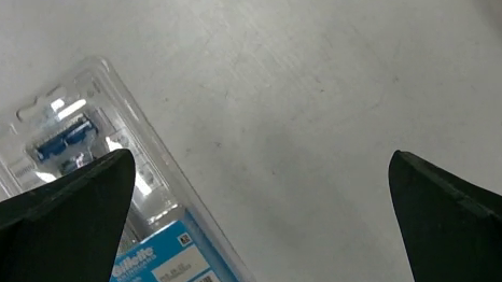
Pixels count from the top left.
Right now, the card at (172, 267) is 0.154 m from the gripper tips.
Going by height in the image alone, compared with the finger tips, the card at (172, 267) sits lower.
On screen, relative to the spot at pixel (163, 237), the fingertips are higher.
